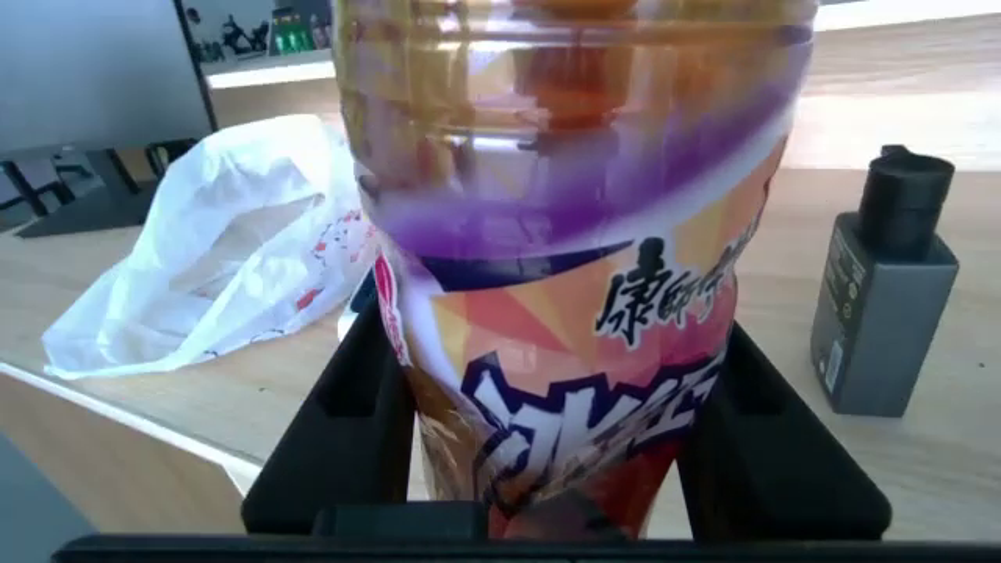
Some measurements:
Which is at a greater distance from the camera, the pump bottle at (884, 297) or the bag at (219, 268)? The bag.
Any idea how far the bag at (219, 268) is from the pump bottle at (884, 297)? 24.3 in.
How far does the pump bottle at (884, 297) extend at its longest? 5.6 in.
